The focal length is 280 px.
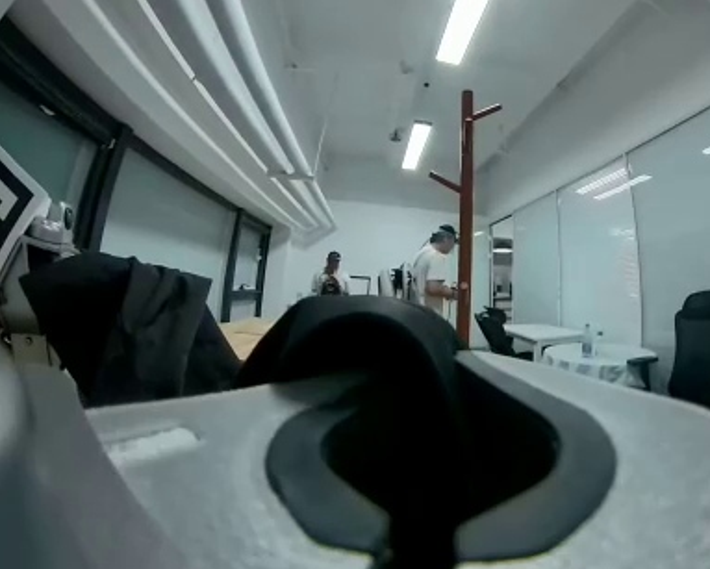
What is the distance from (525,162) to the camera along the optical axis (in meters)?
3.292

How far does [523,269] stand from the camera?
11.540 feet

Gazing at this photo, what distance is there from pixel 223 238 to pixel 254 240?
0.805m

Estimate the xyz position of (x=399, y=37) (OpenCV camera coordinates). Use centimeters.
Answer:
(27.6, -224.7, 196.2)

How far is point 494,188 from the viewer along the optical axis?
14.476 feet

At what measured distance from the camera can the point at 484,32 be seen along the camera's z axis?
1674mm

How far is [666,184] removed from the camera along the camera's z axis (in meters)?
1.183

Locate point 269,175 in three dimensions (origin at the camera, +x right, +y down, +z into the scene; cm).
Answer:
(-77.8, -91.3, 238.5)

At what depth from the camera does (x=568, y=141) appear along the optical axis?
90.79 inches

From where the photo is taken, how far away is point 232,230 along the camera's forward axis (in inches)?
124.51

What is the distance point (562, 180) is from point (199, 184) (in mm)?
3810

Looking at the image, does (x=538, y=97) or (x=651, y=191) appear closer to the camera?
(x=651, y=191)

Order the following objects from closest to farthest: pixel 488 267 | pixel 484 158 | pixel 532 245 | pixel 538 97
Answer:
pixel 538 97
pixel 532 245
pixel 484 158
pixel 488 267

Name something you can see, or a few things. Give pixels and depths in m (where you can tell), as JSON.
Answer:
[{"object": "rack", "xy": [466, 221], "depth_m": 0.633}, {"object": "cloth", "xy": [132, 327]}]

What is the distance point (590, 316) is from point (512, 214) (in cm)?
217.9

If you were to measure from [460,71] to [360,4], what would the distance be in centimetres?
129.3

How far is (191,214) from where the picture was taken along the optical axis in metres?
2.422

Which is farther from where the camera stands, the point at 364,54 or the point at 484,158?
the point at 484,158
